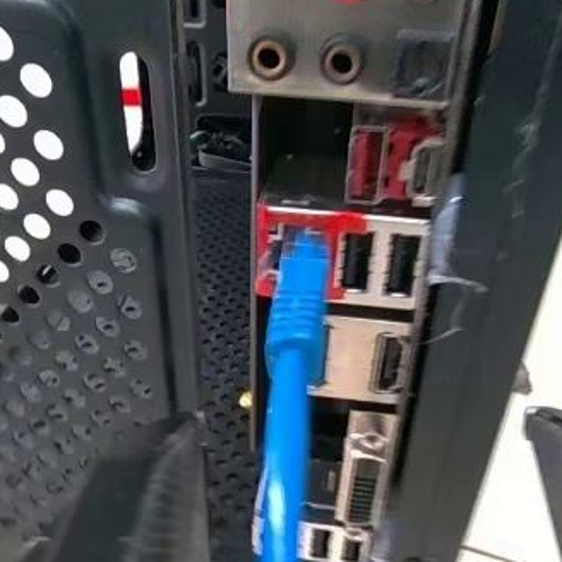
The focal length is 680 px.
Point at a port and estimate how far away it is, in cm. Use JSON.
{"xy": [353, 244], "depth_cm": 12.5}
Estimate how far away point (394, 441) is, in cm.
15.4
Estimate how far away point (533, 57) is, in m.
0.099
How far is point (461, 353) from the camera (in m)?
0.135
